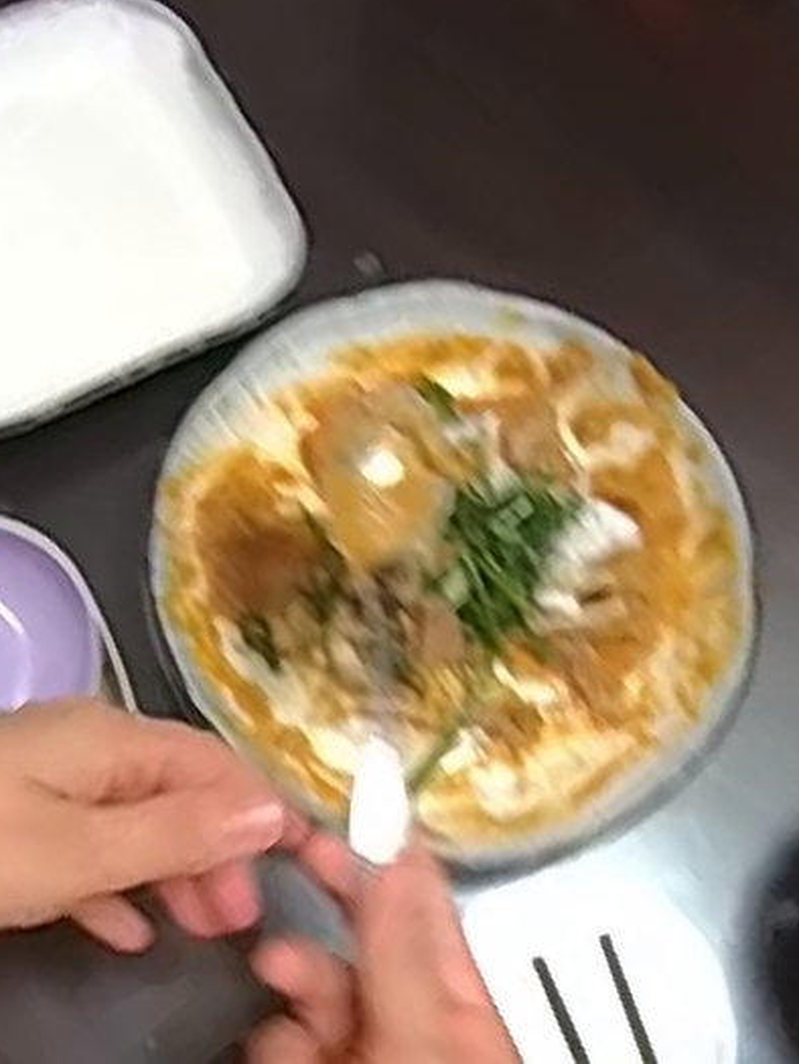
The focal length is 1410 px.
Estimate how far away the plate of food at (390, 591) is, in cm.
54.2
